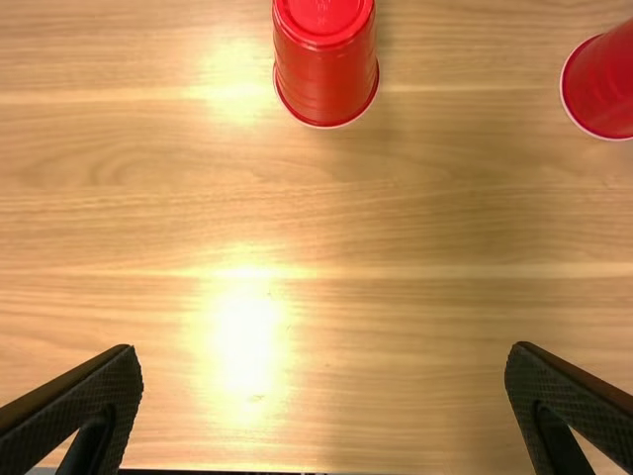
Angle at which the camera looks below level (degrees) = 88
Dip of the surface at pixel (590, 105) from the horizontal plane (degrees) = 81
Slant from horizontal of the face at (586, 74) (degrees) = 84
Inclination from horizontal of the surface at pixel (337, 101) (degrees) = 82
